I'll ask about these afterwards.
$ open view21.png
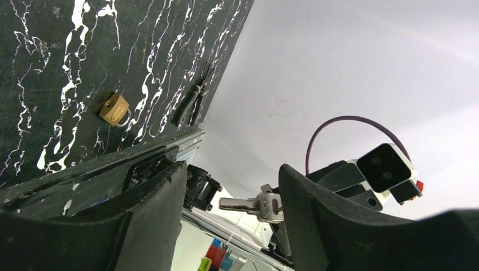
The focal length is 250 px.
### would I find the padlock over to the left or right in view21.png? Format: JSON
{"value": "left"}

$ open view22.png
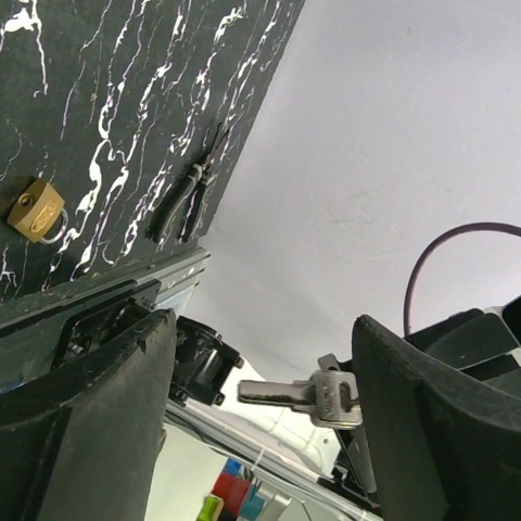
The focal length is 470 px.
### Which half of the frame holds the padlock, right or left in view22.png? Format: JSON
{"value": "left"}

